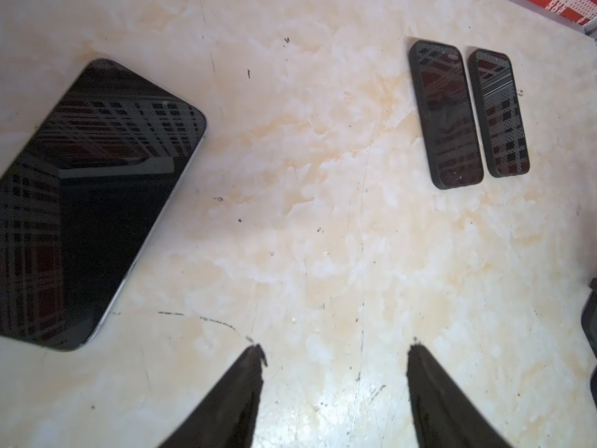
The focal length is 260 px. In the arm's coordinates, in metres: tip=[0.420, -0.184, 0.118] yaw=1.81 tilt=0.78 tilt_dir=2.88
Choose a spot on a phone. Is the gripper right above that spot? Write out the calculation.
Phone: pixel (77, 203)
Where the gripper would land: (268, 316)
Offset right in the image ≈ -0.110 m
Offset up in the image ≈ 0.065 m
Image right, in the arm's axes = (cos(yaw), sin(yaw)) = (cos(1.81), sin(1.81)) = (-0.237, 0.972)
Image up, in the arm's axes = (-sin(yaw), cos(yaw)) = (-0.972, -0.237)
Move = offset right × image right + offset up × image up = -0.110 × (-0.237, 0.972) + 0.065 × (-0.972, -0.237) = (-0.037, -0.122) m
Goal = tip + move = (0.420, -0.184) + (-0.037, -0.122) = (0.383, -0.306) m
Length of the move = √((-0.037)² + (-0.122)²) = 0.127 m
Lined up (within 0.02 m)? 0.127 ≥ 0.02, so no
